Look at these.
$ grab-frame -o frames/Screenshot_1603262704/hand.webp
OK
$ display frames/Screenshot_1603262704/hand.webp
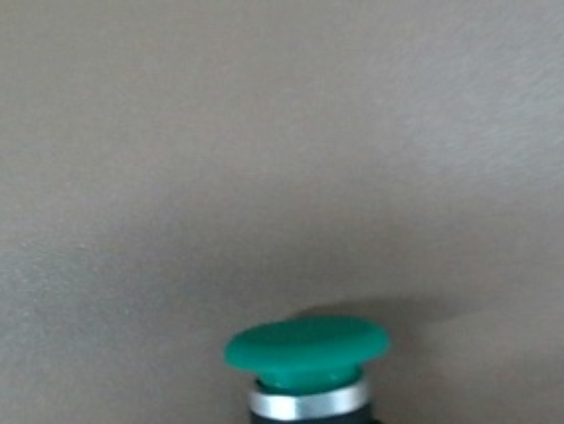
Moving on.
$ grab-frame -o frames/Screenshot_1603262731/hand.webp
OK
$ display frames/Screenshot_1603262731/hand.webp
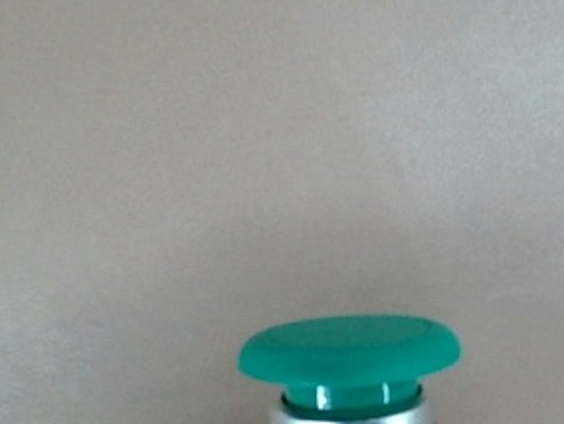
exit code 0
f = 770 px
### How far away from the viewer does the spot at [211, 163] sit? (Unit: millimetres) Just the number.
336

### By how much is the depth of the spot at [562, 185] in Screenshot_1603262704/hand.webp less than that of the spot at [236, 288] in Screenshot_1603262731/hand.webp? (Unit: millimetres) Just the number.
150

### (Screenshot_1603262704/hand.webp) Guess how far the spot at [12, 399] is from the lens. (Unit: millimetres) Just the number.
224

